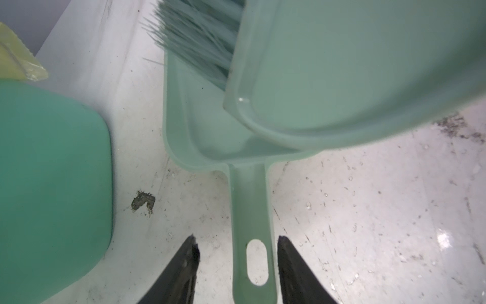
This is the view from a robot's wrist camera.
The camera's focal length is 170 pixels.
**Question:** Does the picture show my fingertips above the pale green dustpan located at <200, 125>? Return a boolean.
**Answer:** False

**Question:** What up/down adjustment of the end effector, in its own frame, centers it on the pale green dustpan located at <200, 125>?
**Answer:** 3.4 cm up

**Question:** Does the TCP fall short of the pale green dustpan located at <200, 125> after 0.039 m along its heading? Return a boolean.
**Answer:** True

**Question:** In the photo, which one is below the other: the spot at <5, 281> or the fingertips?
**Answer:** The spot at <5, 281>

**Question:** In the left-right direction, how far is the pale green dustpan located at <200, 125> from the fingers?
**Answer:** 3.4 cm to the left

